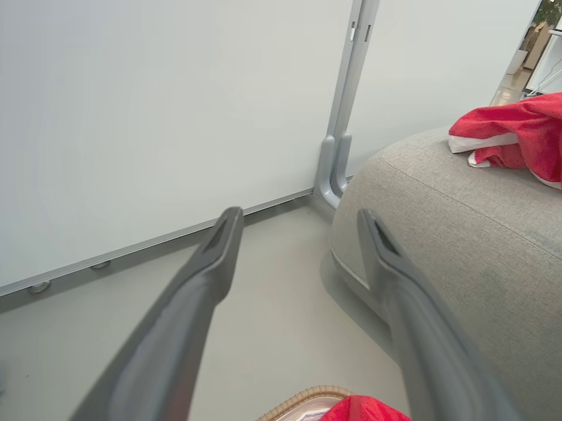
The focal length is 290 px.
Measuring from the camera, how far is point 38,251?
1.523 ft

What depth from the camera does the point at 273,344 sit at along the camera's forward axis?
52.0 centimetres

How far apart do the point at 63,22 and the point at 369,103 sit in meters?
0.65

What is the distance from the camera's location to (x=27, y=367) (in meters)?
0.44

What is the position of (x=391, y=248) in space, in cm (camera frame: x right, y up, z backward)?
(3.5, -1.2, -8.9)

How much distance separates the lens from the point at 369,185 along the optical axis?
0.46 m

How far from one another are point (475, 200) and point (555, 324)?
164mm

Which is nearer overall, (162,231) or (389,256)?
(389,256)

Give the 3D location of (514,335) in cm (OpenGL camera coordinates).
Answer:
(28.2, -15.2, -32.9)

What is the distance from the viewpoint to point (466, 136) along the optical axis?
1.333 feet

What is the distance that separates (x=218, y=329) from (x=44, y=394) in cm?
26.5

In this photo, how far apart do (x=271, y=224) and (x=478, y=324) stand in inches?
20.32

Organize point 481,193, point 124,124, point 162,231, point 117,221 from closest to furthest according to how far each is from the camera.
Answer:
1. point 481,193
2. point 124,124
3. point 117,221
4. point 162,231

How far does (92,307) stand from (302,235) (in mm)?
475

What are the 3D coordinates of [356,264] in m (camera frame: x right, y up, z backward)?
(0.135, -0.095, -0.505)

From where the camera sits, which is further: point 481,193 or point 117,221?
point 117,221

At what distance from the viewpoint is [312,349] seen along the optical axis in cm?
51.8

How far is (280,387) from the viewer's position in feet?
1.52

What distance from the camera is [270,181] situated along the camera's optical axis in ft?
2.29

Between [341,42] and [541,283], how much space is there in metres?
0.55

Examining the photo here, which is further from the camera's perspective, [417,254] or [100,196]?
[100,196]

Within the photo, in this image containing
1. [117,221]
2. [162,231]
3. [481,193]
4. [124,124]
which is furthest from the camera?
[162,231]

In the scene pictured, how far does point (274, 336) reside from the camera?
1.747ft
